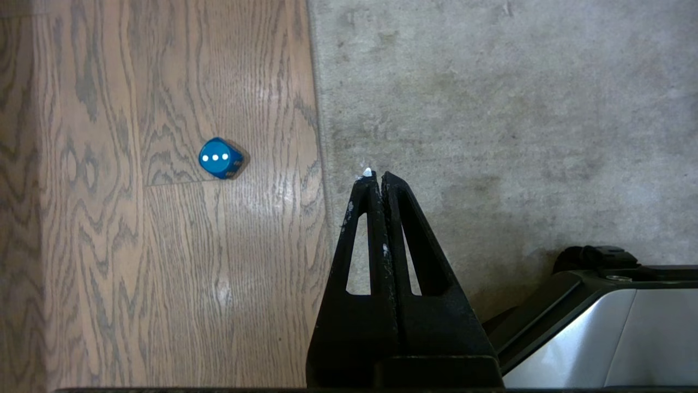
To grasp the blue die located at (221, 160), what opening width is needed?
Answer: 59 mm
